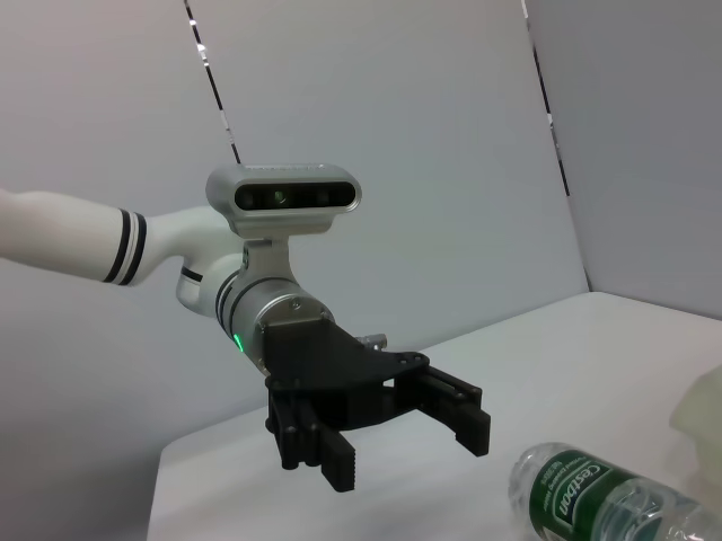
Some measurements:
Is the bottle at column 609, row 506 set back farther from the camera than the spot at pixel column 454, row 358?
no

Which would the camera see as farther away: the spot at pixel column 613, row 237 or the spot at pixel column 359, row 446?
spot at pixel column 613, row 237

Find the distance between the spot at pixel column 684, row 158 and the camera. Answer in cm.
68.3

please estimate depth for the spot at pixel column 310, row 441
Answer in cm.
31.4

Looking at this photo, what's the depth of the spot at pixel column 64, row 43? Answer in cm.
75.4

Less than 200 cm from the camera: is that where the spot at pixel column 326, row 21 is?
yes

